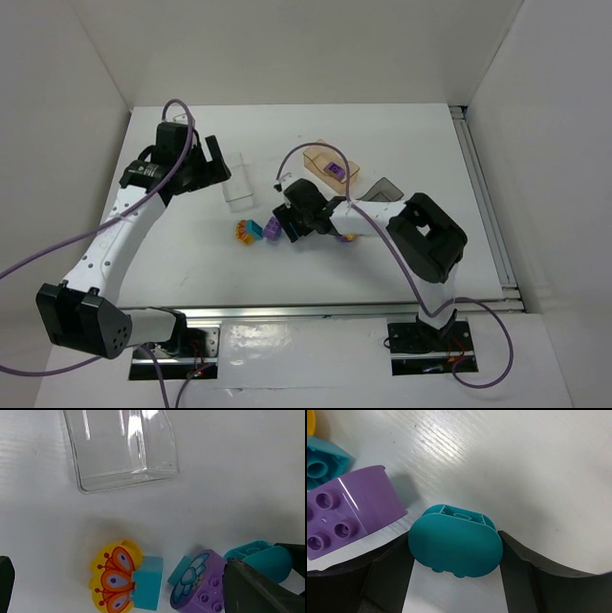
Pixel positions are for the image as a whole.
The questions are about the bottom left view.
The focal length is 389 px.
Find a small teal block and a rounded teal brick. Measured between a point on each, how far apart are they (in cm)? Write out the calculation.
Small teal block: at (148, 583), depth ≈ 31.1 cm
Rounded teal brick: at (259, 557), depth ≈ 36.0 cm
Gap across the image ≈ 10.7 cm
Depth gap = 36.0 − 31.1 = 4.9 cm
Straight-line distance = √(gap across the image² + depth gap²) = √(10.7² + 4.9²) = 11.8 cm
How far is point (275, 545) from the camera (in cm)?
38.9
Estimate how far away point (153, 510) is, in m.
0.368
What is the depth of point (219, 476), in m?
0.381
